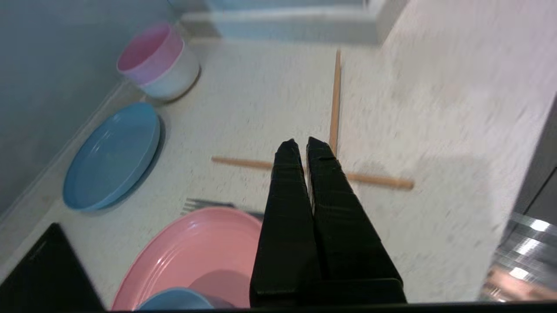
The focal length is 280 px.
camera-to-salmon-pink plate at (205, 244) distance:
30.8 centimetres
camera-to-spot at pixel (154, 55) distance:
44.9 centimetres
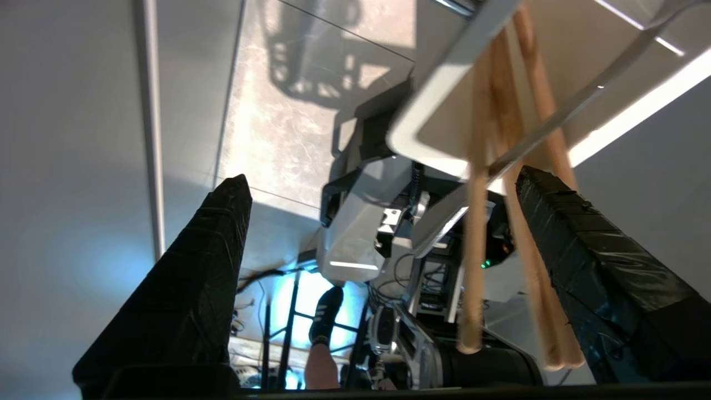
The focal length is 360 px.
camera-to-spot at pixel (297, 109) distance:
88.0 centimetres
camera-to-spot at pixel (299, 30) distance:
75.7 centimetres
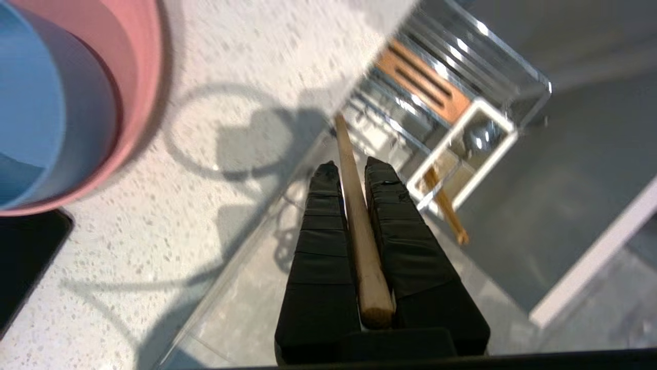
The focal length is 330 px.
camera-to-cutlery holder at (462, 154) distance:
46.9 centimetres
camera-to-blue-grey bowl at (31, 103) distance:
21.5 centimetres
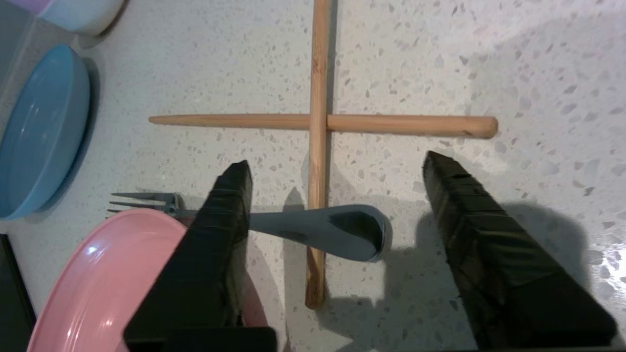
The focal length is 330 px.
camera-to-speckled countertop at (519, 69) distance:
12.4 centimetres
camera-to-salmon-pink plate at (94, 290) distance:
23.2 centimetres
